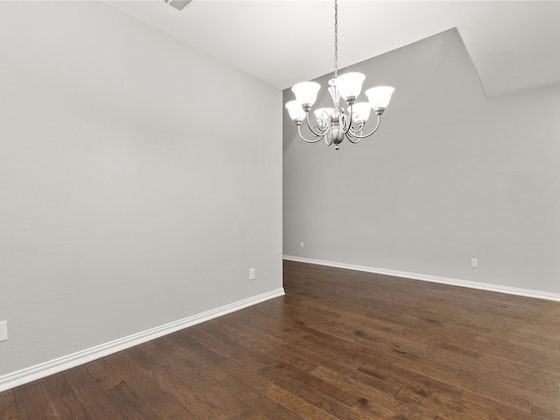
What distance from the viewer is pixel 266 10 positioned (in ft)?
7.45

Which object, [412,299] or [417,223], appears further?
[417,223]

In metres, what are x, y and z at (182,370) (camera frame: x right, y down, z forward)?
(-0.69, 1.14, 2.05)

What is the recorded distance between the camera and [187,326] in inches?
109

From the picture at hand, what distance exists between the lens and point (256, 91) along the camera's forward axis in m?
3.45

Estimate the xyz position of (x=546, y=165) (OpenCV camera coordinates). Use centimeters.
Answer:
(334, -56, 355)

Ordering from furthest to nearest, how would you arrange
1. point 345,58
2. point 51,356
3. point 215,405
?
point 345,58, point 51,356, point 215,405

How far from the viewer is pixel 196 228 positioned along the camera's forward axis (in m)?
2.88

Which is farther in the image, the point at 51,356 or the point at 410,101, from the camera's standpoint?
the point at 410,101

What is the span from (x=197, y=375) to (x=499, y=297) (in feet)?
12.4

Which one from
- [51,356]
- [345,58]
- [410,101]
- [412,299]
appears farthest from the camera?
[410,101]

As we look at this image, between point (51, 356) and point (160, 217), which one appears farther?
point (160, 217)

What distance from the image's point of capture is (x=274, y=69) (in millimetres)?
3226

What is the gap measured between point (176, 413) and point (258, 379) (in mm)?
538

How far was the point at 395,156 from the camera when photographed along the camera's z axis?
481 centimetres

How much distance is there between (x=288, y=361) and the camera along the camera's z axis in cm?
215

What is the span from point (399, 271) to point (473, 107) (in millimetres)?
2684

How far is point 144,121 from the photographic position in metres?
2.47

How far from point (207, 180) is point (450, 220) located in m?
3.59

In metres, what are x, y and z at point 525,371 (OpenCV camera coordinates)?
(1.72, 1.13, 1.99)

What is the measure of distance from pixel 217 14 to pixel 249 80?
1037mm

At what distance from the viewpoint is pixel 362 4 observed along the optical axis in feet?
7.09

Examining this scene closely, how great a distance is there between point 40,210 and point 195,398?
1.61 m
